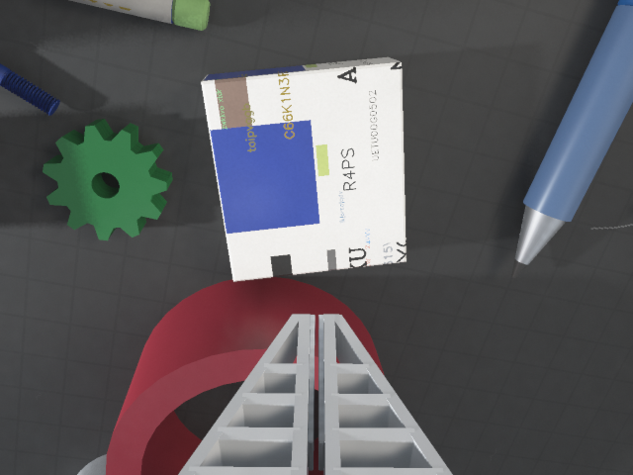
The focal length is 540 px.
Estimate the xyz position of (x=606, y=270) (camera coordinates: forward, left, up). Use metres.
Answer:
(0.216, -0.115, -0.013)

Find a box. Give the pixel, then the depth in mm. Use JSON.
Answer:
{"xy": [310, 165], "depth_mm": 168}

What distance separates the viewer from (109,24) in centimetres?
16.7

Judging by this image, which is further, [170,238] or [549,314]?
[549,314]

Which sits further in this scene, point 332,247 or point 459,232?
point 459,232

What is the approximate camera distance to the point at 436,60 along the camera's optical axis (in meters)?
0.180

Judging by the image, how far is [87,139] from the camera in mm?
168

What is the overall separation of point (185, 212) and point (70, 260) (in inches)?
1.79

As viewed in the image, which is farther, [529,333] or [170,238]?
[529,333]

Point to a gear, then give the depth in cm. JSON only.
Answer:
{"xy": [92, 186], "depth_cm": 17.5}

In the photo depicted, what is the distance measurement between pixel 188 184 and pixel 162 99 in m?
0.029

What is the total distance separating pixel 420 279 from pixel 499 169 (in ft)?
0.165

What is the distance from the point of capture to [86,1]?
0.517ft

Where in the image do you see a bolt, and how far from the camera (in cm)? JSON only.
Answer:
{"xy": [28, 91], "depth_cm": 16.6}

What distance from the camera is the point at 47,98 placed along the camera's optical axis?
169 mm

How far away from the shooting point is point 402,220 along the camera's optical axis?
177 mm

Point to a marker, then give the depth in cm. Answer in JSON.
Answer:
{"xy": [581, 138], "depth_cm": 17.8}

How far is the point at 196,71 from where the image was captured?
174 mm

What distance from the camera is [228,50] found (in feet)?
0.567

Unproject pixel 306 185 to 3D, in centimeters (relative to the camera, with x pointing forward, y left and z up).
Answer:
(17.0, 0.3, 1.6)
